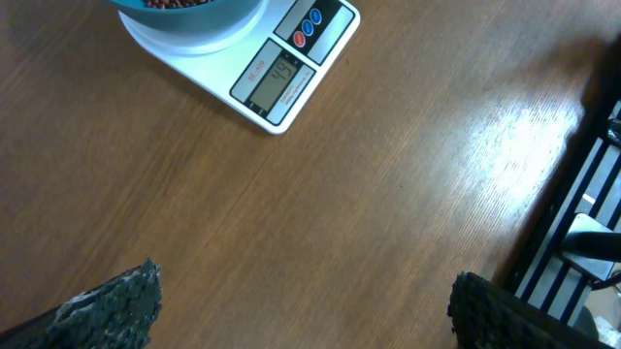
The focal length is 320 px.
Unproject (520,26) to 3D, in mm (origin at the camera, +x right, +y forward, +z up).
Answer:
(230, 341, 163)

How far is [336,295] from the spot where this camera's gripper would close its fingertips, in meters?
0.217

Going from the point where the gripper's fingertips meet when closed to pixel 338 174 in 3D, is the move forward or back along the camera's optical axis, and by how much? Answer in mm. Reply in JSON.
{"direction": "forward", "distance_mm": 215}

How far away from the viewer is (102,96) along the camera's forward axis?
1.003ft

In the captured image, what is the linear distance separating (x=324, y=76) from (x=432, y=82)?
4.44 inches

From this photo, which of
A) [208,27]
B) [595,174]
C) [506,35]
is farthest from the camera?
[506,35]

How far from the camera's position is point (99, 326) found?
0.224 feet

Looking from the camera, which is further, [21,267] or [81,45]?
[81,45]

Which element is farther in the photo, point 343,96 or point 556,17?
point 556,17

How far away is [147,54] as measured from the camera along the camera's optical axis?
0.313m

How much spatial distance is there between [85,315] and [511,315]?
93mm

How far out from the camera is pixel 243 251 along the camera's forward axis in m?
0.296

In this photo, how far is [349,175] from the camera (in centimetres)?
31.0

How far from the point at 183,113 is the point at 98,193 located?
0.358 feet

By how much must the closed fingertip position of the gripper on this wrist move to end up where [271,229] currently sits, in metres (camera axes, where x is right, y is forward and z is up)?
(-0.037, 0.205, -0.018)

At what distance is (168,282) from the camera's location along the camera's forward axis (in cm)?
28.9

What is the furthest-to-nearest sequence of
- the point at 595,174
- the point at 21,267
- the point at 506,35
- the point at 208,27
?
the point at 506,35, the point at 595,174, the point at 21,267, the point at 208,27

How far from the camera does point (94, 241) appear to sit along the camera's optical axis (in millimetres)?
289

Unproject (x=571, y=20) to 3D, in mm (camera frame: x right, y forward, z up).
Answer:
(288, 345, 171)

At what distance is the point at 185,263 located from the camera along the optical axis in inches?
11.48

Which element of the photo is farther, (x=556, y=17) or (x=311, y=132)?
(x=556, y=17)

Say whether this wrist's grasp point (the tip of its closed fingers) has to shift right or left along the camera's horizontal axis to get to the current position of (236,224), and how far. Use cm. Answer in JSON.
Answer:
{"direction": "left", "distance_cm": 7.0}

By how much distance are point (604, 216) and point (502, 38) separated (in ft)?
0.679

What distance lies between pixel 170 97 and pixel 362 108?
19.1cm

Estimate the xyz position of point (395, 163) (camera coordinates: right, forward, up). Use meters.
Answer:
(0.084, 0.315, 0.012)

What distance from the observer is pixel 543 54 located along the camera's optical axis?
1.111 ft

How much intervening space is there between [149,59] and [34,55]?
111mm
